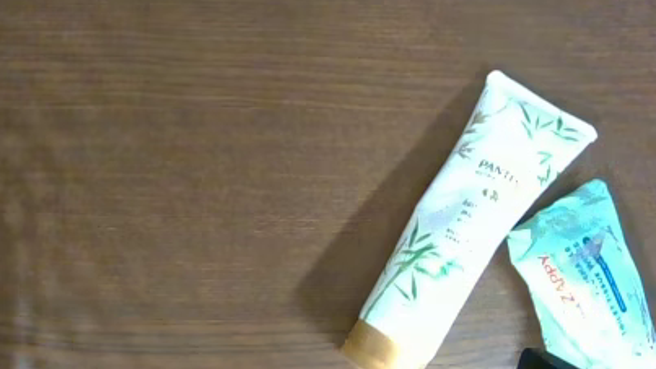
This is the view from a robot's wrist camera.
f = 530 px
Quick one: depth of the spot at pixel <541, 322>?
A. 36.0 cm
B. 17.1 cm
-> A
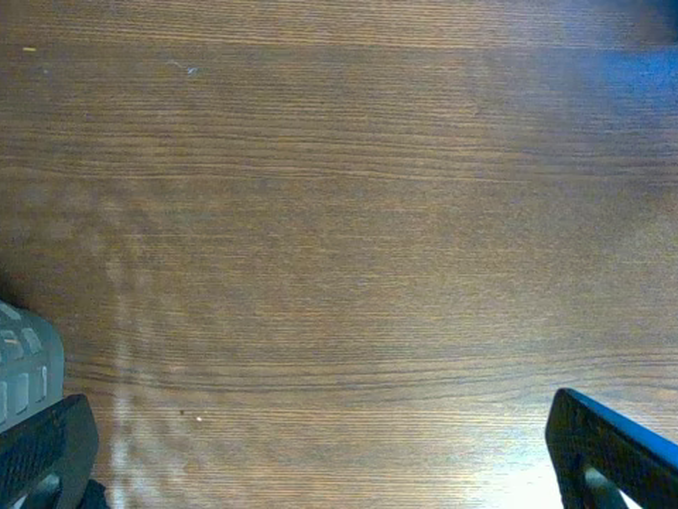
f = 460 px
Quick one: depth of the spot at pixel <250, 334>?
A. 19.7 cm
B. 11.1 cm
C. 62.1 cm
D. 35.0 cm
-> D
